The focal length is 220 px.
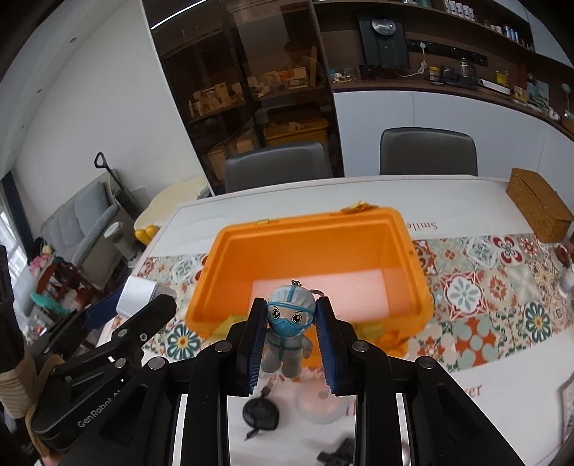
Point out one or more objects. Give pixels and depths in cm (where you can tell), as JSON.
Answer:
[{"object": "wicker box", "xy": [538, 204]}, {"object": "open orange plastic bin", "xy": [229, 266], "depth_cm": 36.2}, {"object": "pale pink round puck", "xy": [320, 402], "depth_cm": 23.4}]

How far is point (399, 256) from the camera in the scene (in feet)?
0.879

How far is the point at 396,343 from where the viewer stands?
0.208 m

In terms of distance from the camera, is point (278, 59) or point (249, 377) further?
point (278, 59)

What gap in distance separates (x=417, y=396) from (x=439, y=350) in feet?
1.055

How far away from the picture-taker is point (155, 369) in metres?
0.057

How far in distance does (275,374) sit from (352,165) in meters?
1.044

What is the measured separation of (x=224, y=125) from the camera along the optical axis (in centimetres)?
132.9

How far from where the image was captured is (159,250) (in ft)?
2.130

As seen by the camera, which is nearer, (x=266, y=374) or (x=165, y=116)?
(x=266, y=374)

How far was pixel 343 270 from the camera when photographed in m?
0.403

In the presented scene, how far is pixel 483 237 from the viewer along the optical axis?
1.270 ft

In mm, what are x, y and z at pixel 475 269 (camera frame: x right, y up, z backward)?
(393, -68, -339)

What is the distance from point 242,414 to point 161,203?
168.1cm

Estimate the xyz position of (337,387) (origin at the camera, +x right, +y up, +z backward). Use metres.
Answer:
(0.017, -0.051, -0.060)

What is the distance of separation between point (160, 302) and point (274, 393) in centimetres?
26.6

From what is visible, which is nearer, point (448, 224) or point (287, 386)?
point (287, 386)

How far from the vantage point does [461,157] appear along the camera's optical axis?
22.36 inches
